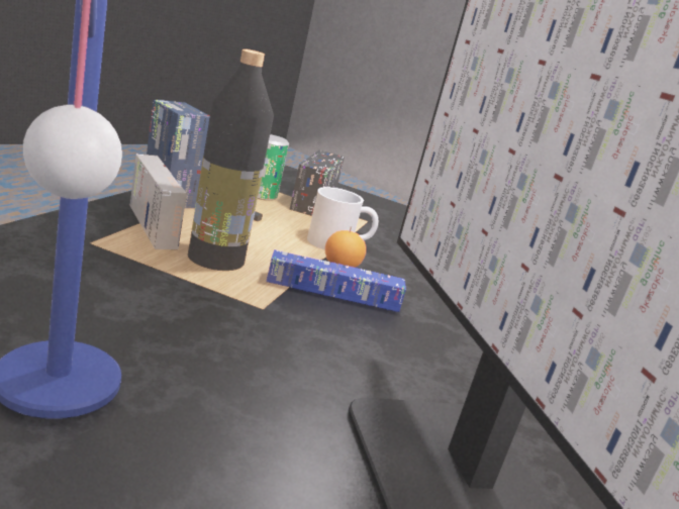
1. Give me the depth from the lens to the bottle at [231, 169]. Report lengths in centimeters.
89.7 centimeters
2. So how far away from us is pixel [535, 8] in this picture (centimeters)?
59.5 centimeters
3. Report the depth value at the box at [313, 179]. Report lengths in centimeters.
126.5 centimeters
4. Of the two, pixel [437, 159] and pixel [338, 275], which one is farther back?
pixel [338, 275]
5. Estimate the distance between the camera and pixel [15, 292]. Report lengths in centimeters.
76.4 centimeters
